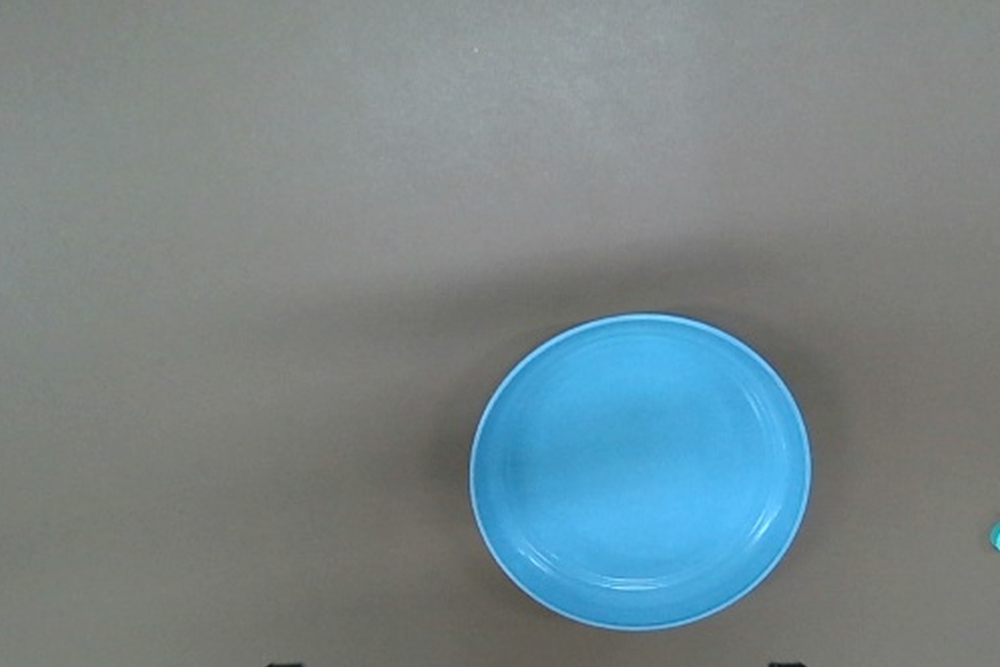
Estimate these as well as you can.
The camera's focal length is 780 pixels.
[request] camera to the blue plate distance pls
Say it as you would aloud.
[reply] forty-seven centimetres
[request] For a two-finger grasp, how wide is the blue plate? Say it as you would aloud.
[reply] twenty centimetres
